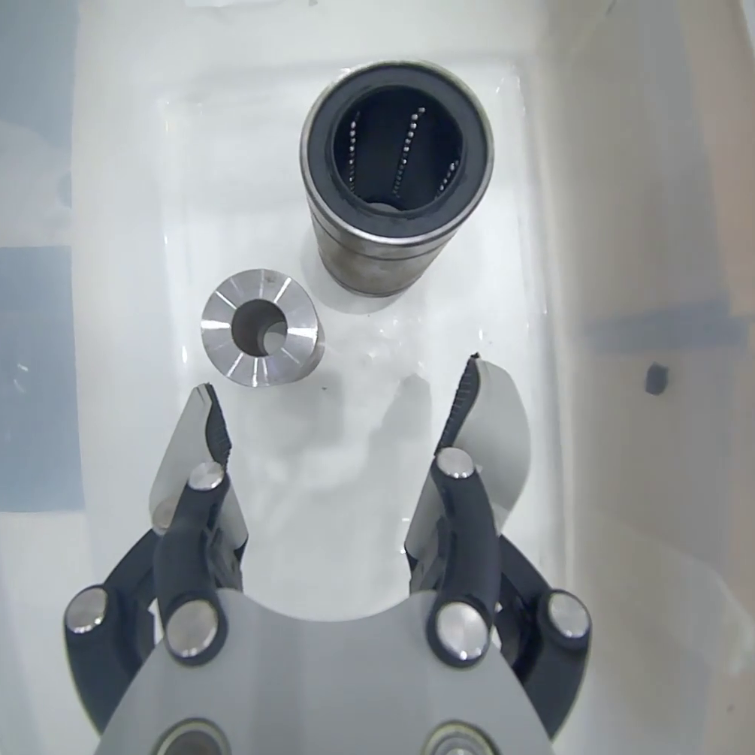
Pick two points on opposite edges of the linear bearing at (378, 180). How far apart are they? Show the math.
Real size ≈ 5.0 cm
Opposite edges: (306, 196), (494, 155)
Apparent size = sqrt((494 - 306)^2 + (196 - 155)^2) = 192 px
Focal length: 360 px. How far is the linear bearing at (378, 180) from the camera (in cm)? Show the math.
Depth = focal length * real size / apparent size = 360 * 5.0 / 192 = 9.4 cm
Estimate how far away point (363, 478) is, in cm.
16.6
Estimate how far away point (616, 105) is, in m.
0.109
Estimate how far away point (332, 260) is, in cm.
13.0
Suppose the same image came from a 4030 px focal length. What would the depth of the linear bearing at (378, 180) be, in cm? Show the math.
Depth = focal length * real size / apparent size = 4030 * 5.0 / 192 = 104.9 cm
